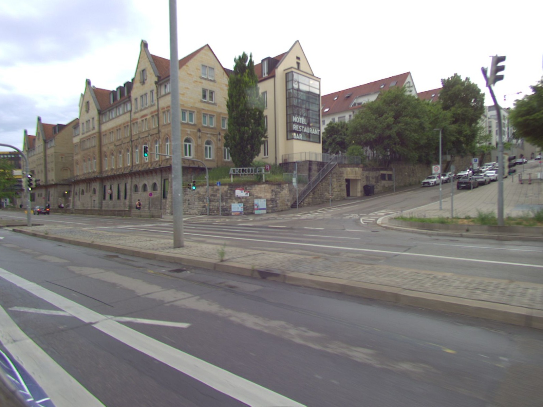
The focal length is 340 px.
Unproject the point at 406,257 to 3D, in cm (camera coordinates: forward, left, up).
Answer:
(910, -367, -142)

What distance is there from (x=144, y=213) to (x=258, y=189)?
12668 mm

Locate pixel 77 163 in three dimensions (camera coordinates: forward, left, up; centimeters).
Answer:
(6616, 3692, 738)

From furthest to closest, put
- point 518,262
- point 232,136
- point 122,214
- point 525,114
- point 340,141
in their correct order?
point 340,141, point 122,214, point 232,136, point 525,114, point 518,262

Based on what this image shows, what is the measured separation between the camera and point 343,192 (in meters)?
41.2

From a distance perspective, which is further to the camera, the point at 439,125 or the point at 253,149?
the point at 439,125

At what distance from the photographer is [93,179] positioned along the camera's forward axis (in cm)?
5699

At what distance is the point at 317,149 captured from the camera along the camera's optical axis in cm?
4459

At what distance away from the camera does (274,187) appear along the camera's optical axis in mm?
32890

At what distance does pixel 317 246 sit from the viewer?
11.6 meters

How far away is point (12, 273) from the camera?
7.71 metres

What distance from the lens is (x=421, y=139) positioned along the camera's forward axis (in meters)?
48.6

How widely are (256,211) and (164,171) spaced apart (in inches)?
589

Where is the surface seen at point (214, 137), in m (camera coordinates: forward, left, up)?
(43.05, 7.19, 8.13)

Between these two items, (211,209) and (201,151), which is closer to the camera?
(211,209)

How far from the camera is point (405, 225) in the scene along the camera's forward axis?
58.4 ft

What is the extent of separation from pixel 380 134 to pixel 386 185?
7.24 m

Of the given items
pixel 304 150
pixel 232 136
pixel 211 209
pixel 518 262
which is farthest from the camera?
pixel 304 150

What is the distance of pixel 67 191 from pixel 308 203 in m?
61.8

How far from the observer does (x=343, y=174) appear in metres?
41.5

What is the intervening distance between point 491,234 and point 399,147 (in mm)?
37205

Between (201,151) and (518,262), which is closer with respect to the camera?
(518,262)

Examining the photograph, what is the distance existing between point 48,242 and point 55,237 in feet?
2.87
